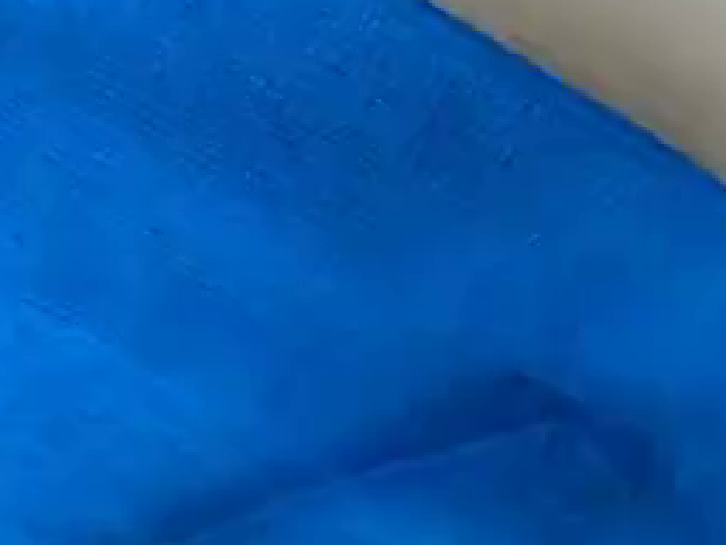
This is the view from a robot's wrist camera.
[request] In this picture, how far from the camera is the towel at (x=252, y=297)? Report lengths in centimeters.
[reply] 22 cm.
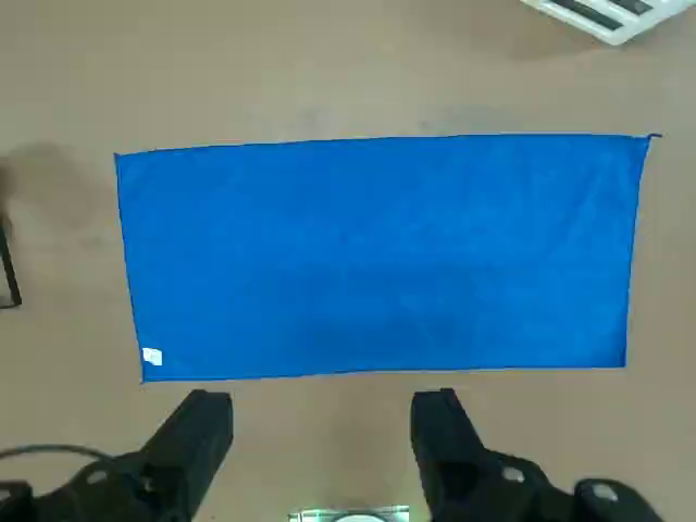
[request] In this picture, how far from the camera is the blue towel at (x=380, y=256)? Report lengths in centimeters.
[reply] 61 cm.
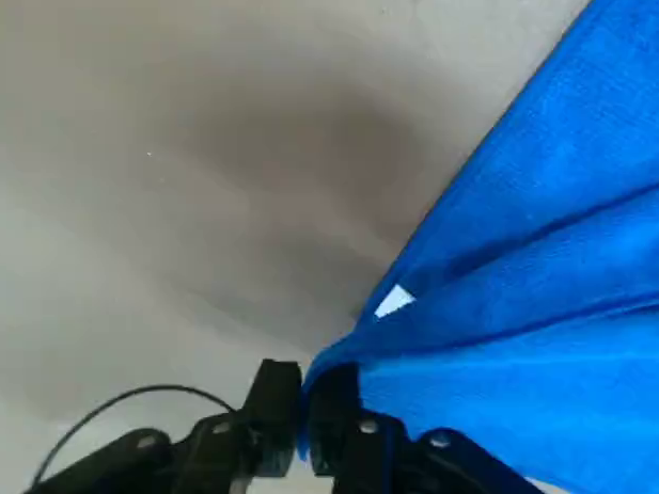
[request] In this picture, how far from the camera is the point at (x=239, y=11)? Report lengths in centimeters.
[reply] 16 cm.
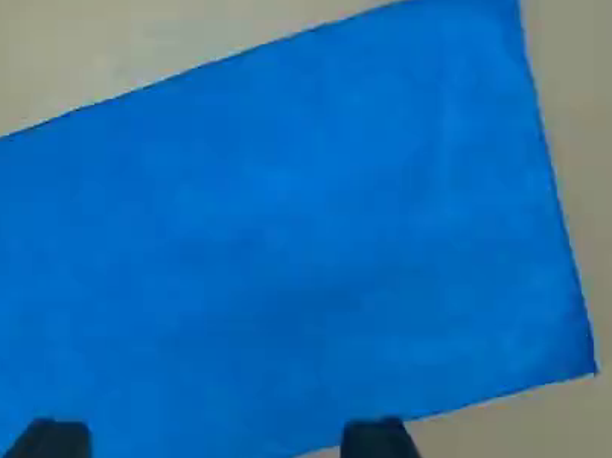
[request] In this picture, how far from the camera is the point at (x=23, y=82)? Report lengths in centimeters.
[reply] 45 cm.
